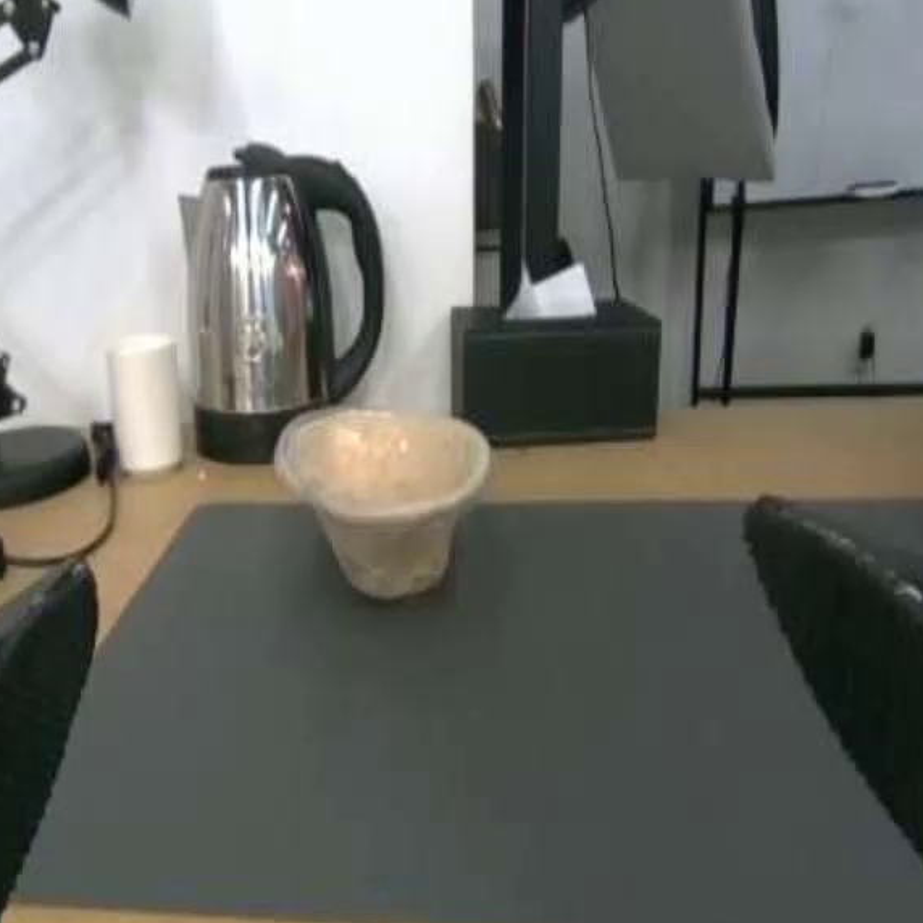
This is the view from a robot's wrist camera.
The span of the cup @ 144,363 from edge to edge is 0.065 m.
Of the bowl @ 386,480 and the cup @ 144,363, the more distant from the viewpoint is the cup.
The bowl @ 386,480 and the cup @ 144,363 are 0.269 m apart.
